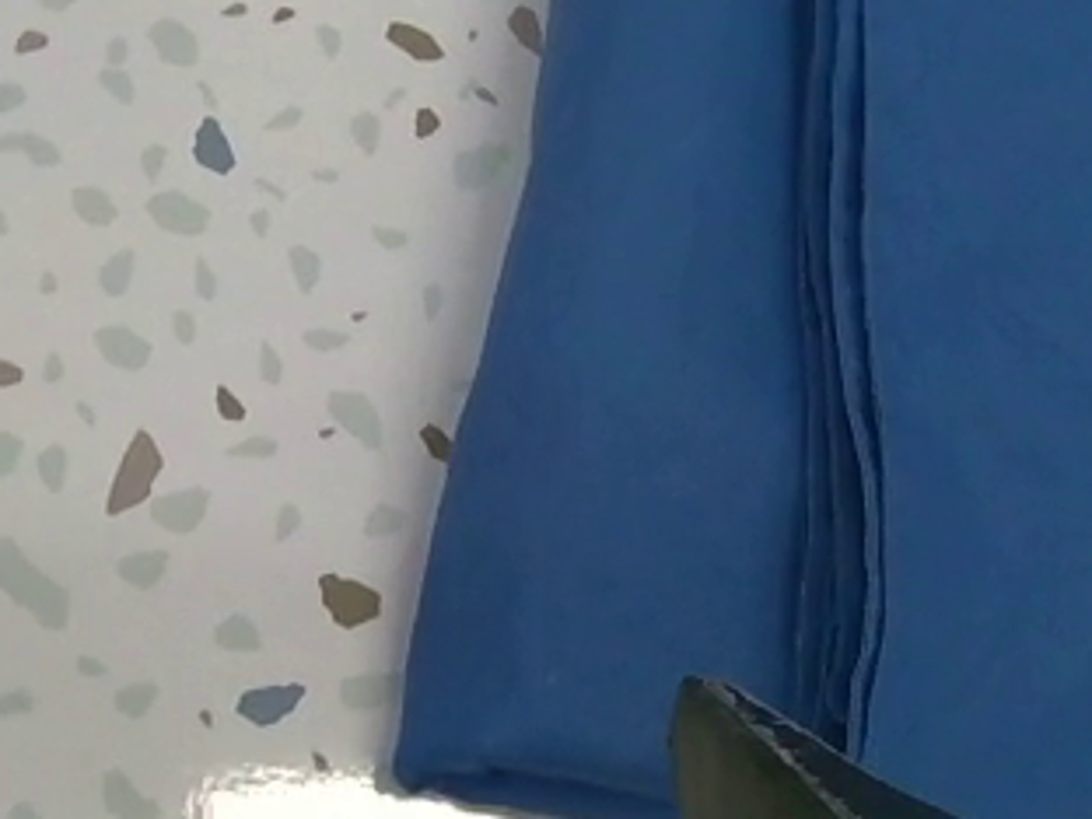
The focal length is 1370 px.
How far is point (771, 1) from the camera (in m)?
0.42
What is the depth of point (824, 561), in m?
0.36
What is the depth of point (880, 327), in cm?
37.5
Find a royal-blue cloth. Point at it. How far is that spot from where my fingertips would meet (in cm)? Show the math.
Where the fingertips would meet: at (321, 706), depth ≈ 14.8 cm
Royal-blue cloth: at (621, 523), depth ≈ 36.8 cm
Forward = object depth - fingertip depth = 36.8 - 14.8 = 22.0 cm
Right of the fingertips ≈ 6.8 cm
Down from the fingertips ≈ -1.3 cm
Distance = √(forward² + right² + down²) = √(22.0² + 6.8² + (-1.3)²) = 23.1 cm
